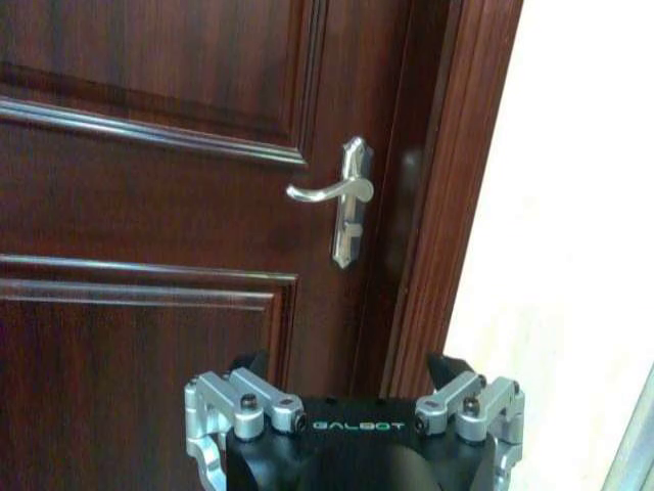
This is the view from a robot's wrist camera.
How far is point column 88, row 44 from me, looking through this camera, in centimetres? Approximately 38.5 centimetres.
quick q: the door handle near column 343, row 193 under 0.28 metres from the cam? No
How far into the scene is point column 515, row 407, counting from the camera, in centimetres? 14.6 centimetres, roughly.
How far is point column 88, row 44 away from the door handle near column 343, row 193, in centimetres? About 33.0 centimetres.
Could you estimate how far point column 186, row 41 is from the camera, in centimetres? I'd say 40.9 centimetres.
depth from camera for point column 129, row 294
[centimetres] The camera is 47.2 centimetres from point column 129, row 294.
